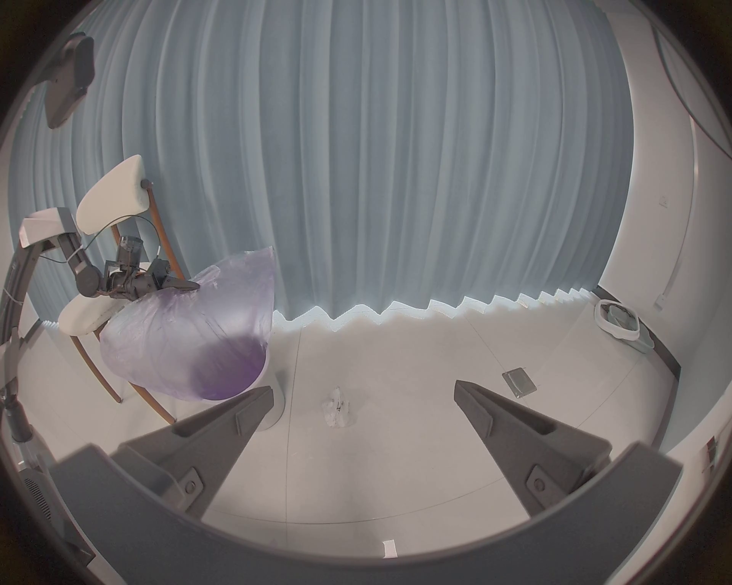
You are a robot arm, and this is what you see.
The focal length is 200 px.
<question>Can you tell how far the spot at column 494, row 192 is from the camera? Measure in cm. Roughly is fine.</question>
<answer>Looks like 63 cm.</answer>
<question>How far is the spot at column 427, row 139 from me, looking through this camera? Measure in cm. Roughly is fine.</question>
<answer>Estimated at 53 cm.</answer>
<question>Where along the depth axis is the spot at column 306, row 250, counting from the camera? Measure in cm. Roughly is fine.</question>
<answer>Its depth is about 76 cm.</answer>
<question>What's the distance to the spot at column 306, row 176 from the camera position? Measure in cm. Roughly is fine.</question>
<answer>About 58 cm from the camera.</answer>
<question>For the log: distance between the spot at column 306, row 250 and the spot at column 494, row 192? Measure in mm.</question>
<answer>The distance is about 782 mm.</answer>
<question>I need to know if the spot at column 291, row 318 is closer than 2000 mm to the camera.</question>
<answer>yes</answer>
